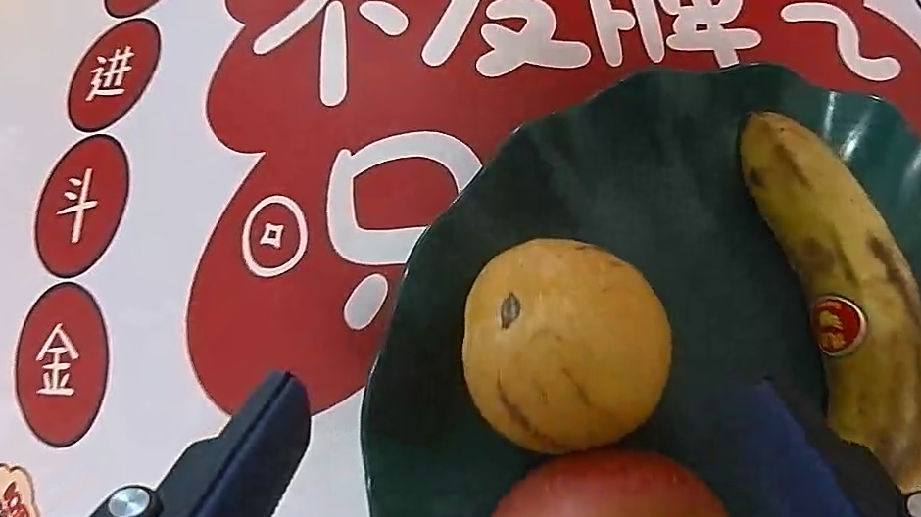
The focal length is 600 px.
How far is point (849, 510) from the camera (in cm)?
7.0
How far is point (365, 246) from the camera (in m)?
0.20
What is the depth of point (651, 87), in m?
0.19
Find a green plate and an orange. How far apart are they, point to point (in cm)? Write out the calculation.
Green plate: pixel (624, 141), depth ≈ 18.7 cm
Orange: pixel (567, 344), depth ≈ 13.1 cm
Offset across the image ≈ 5.6 cm
Depth offset = 18.7 - 13.1 = 5.6 cm
Straight-line distance = √(offset across the image² + depth offset²) = √(5.6² + 5.6²) = 7.9 cm
